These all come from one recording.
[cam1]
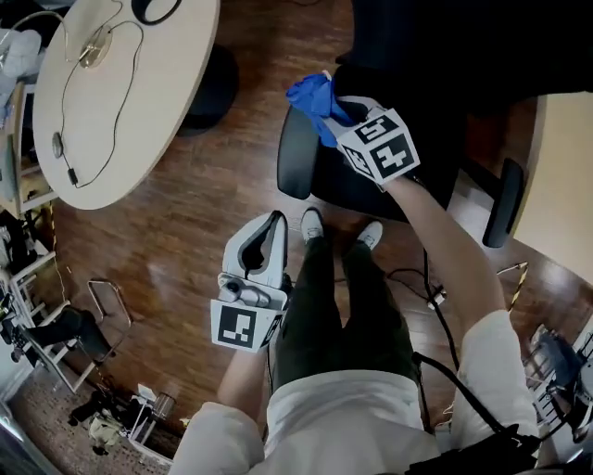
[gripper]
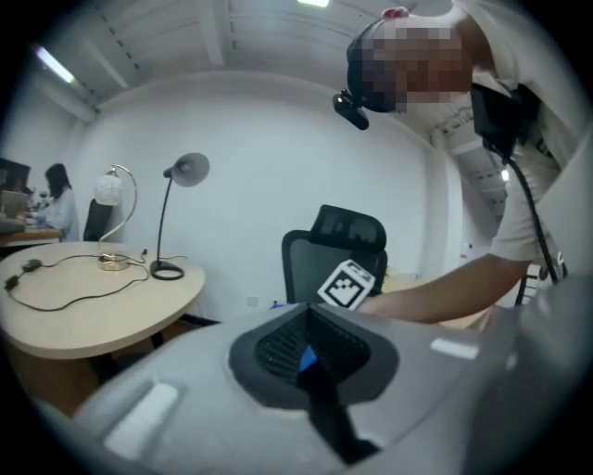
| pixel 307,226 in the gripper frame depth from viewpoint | 1067 mm |
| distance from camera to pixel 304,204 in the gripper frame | 1058 mm |
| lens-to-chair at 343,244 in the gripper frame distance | 470 mm |
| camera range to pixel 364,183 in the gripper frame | 1116 mm |
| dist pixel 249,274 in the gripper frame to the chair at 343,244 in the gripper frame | 831 mm |
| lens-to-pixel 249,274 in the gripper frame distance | 1044 mm |
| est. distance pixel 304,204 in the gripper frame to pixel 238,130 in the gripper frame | 871 mm |
